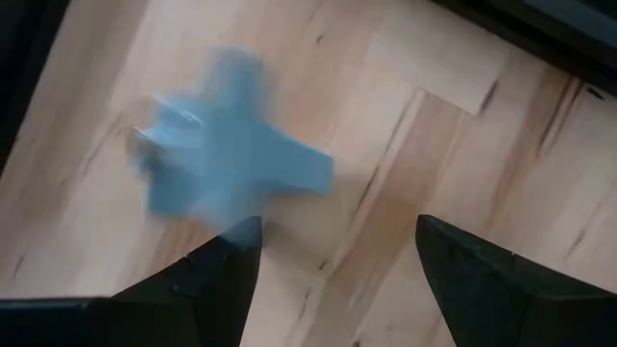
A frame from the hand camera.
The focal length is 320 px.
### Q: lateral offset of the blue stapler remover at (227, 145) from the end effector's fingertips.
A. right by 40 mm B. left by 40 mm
B. left by 40 mm

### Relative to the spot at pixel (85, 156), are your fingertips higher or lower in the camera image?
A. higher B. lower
B. lower

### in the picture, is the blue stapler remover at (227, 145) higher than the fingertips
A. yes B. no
A. yes

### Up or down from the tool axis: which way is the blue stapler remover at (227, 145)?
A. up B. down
A. up

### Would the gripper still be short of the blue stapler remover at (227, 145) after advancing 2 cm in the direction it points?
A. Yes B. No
B. No

